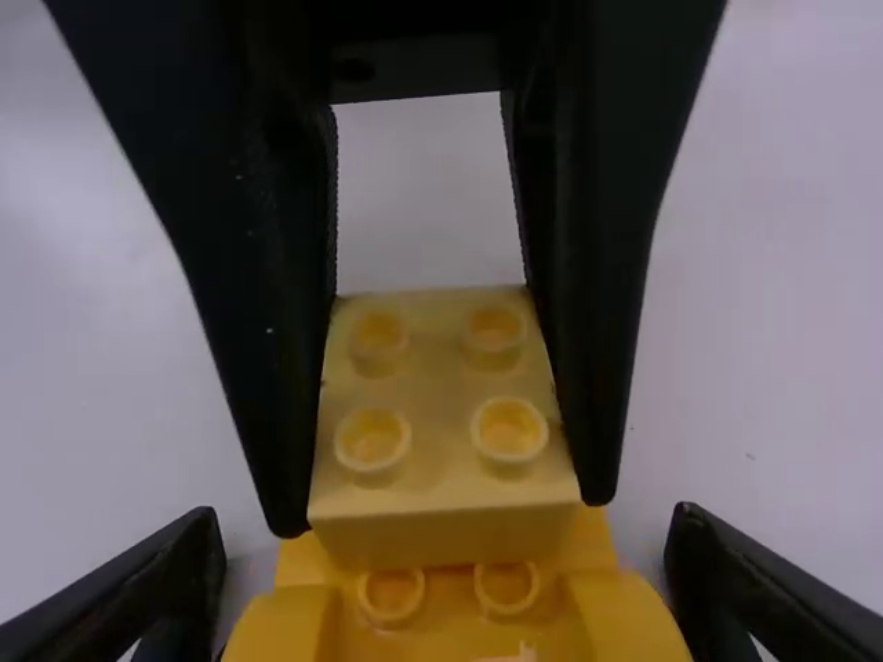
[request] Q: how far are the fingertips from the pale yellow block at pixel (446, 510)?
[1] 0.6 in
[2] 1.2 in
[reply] 2
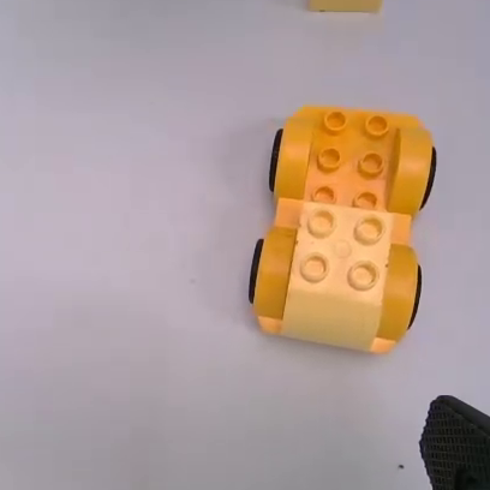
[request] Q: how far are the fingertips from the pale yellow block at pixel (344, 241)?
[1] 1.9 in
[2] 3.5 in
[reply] 2
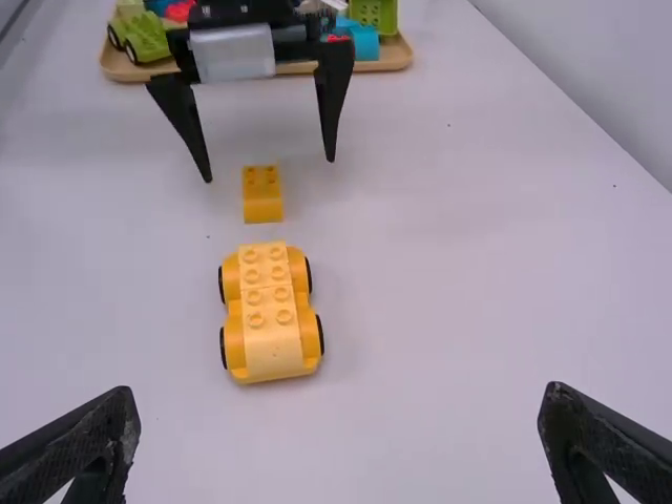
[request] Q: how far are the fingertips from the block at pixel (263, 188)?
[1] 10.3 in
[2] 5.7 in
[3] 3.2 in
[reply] 1
